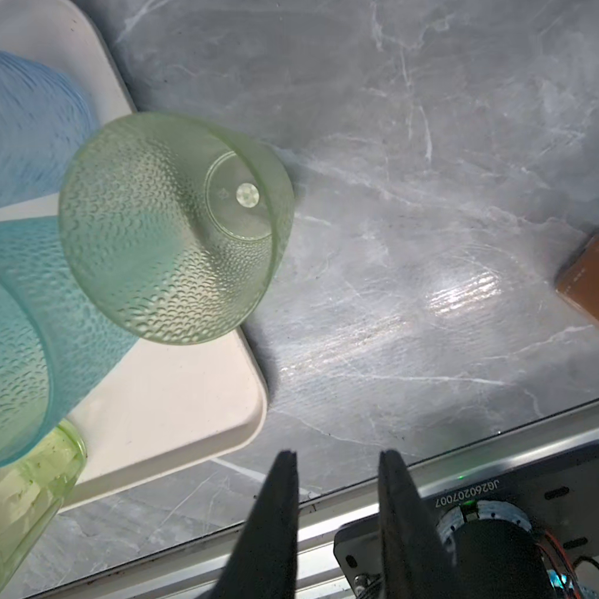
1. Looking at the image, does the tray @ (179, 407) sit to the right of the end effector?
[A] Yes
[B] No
[B] No
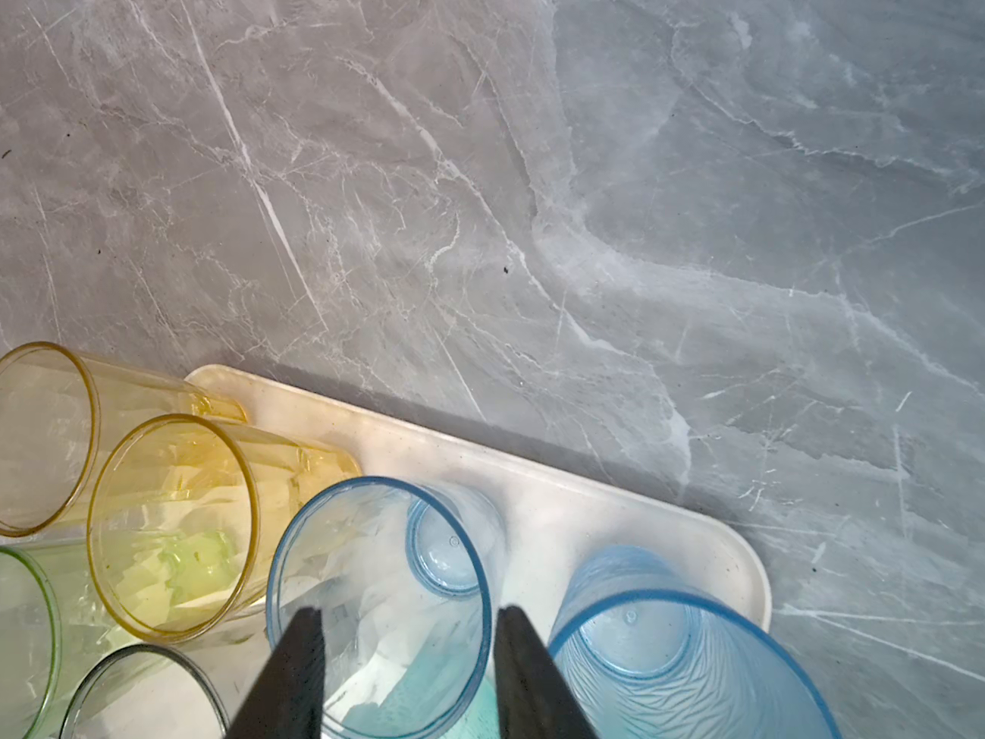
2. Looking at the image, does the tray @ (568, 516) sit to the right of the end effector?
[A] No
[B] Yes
[B] Yes
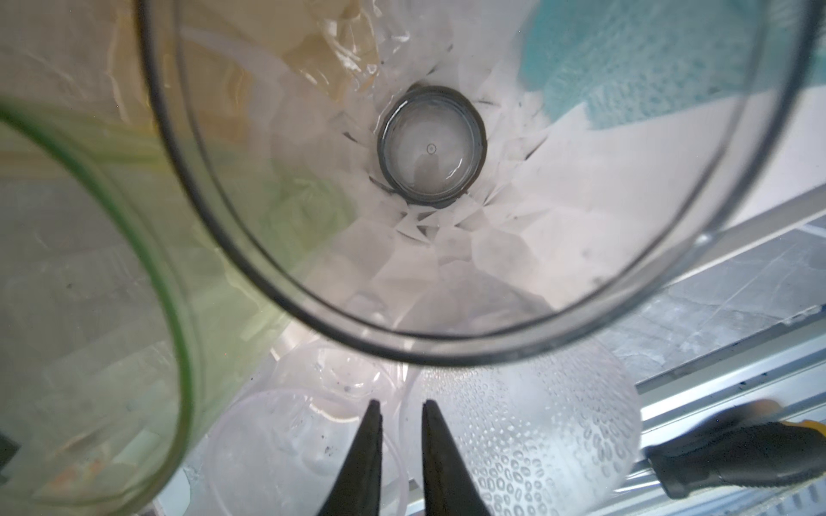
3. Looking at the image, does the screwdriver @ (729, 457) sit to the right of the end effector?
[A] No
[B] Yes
[B] Yes
